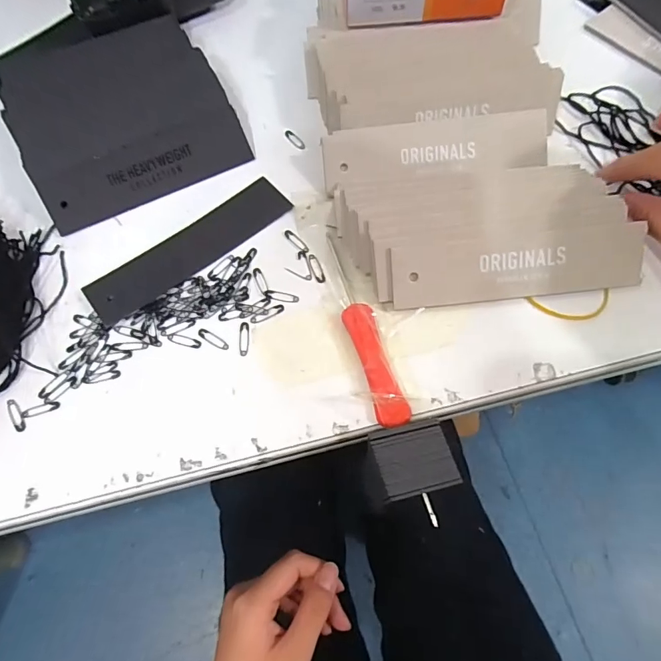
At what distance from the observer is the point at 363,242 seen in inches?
8.99

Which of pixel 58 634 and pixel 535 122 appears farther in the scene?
pixel 58 634

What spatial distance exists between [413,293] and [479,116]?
12.2cm

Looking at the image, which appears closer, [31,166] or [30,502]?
[30,502]

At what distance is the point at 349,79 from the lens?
0.261 m

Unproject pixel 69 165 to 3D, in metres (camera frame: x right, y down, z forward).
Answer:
(-0.155, -0.097, 0.256)

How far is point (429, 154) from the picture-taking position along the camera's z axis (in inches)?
10.31

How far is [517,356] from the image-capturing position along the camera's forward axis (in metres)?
0.219

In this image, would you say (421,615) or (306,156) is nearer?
(306,156)

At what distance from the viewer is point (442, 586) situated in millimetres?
443

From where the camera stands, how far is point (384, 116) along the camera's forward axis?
0.263m

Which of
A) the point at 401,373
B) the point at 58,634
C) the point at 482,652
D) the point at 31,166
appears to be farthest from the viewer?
the point at 58,634

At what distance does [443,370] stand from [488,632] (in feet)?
1.183

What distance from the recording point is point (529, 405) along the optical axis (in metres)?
0.980

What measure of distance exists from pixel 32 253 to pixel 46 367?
0.074 meters

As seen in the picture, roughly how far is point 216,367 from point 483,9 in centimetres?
26.8

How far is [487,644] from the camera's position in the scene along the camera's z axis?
41.6cm

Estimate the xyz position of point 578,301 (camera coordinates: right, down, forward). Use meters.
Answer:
(0.128, -0.014, 0.232)

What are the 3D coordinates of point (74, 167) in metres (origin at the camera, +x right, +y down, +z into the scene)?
(-0.152, -0.096, 0.256)

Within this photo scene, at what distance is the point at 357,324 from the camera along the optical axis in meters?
0.221

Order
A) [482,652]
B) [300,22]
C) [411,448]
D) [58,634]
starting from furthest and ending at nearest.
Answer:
[58,634] → [482,652] → [300,22] → [411,448]

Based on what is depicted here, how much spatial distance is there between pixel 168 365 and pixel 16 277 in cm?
10.2

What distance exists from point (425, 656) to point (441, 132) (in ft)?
1.513
